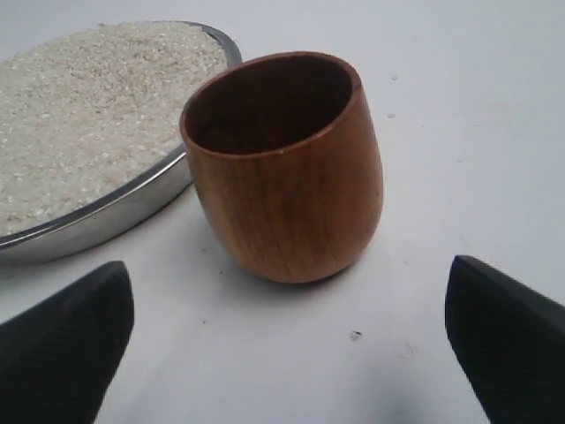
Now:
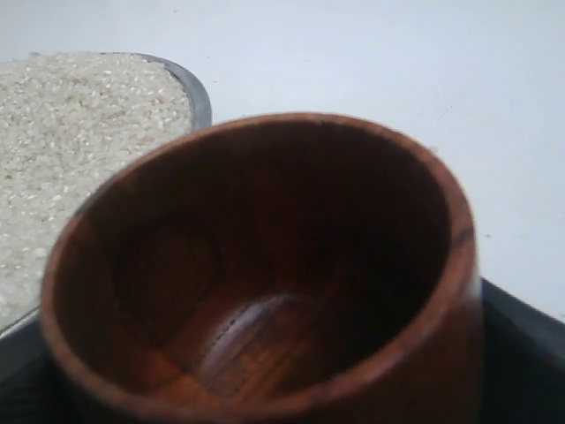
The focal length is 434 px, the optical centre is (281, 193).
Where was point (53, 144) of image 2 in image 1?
[127, 88]
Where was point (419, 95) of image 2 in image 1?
[391, 43]
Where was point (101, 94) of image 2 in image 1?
[159, 50]
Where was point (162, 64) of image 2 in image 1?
[200, 27]
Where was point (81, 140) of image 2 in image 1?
[148, 84]
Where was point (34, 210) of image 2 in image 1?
[124, 130]
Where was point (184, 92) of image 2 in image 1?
[219, 45]
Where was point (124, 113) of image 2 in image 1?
[177, 63]
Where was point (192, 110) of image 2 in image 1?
[227, 57]
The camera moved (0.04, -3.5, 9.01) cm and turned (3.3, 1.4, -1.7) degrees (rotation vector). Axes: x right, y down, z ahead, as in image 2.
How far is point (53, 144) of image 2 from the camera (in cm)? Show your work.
In image 1: (127, 88)
Lens distortion: small
Without the rotation = (127, 88) rotated by (-3.3, -1.4, 1.7) degrees = (120, 109)
Parallax in x = 120 - 53 = 67 px
Pixels from centre = 120 - 281 = -161 px
Depth = (focal length · move right - pixels from centre · move ahead) / parallax = (434 · 0.04 - (-161) · 9.01) / 67 = (17.36 - (-1450.61)) / 67 = 1467.97 / 67 = 21.9 cm
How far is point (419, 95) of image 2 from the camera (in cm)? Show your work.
In image 1: (391, 43)
Lens distortion: small
Without the rotation = (391, 43) rotated by (-3.3, -1.4, 1.7) degrees = (382, 74)
Parallax in x = 382 - 419 = -37 px
Pixels from centre = 382 - 281 = 101 px
Depth = (focal length · move right - pixels from centre · move ahead) / parallax = (434 · 0.04 - 101 · 9.01) / (-37) = (17.36 - 910.01) / (-37) = -892.65 / (-37) = 24.1 cm
